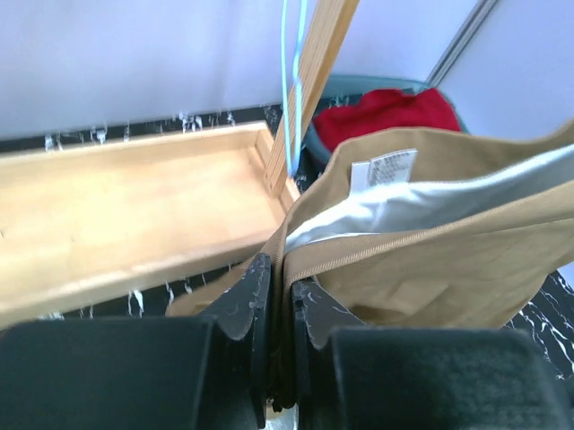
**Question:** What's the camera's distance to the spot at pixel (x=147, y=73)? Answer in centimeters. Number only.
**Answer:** 57.7

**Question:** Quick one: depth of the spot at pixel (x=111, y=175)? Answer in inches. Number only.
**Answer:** 22.7

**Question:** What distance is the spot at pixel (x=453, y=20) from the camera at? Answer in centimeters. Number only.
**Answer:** 76.2

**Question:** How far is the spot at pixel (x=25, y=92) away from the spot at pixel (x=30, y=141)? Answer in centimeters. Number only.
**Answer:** 9.3

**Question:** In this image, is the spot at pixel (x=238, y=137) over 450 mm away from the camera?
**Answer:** Yes.

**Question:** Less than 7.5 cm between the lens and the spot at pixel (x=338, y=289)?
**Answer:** No.

